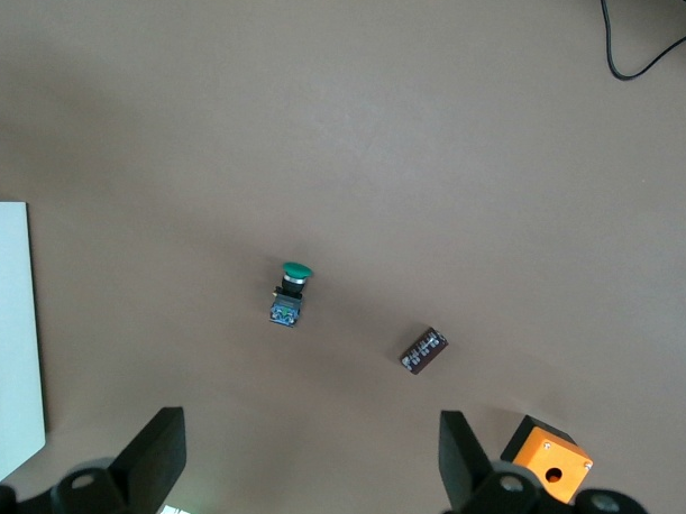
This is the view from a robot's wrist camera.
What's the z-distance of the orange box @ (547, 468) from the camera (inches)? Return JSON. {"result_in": 21.4}
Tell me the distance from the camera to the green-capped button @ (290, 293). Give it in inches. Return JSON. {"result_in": 22.2}
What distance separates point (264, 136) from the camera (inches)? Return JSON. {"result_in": 22.1}
